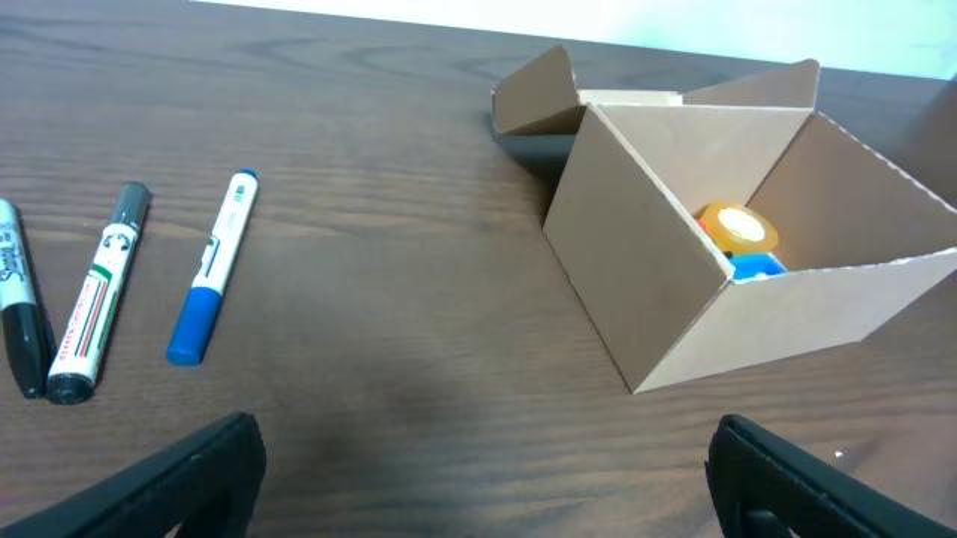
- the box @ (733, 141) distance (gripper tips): 33.1 cm
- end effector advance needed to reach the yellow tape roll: 26.5 cm
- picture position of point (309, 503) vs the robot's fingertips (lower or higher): lower
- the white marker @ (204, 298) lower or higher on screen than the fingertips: higher
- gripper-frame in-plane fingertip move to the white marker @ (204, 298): left 13.8 cm; down 4.7 cm
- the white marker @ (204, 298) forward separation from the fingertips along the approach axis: 14.0 cm
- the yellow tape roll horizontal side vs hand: right
